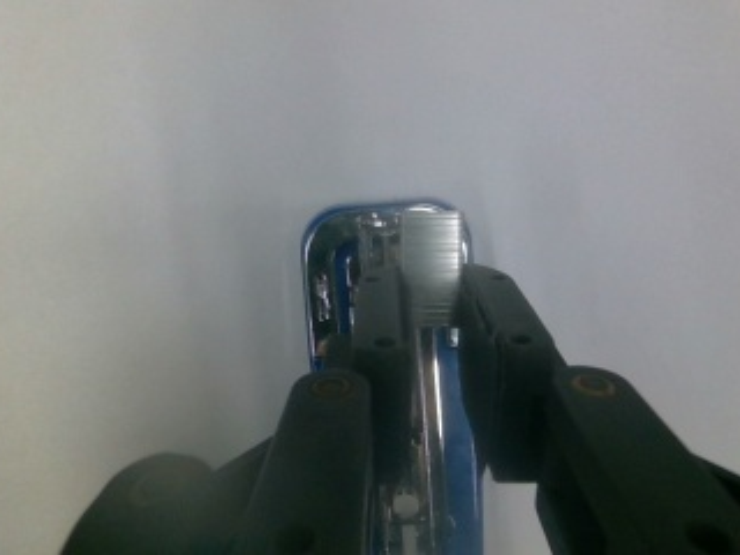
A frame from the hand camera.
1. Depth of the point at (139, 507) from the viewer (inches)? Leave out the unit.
2.2
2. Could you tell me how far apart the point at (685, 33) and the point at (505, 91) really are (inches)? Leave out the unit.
2.6
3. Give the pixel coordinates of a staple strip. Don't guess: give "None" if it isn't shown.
(433, 260)
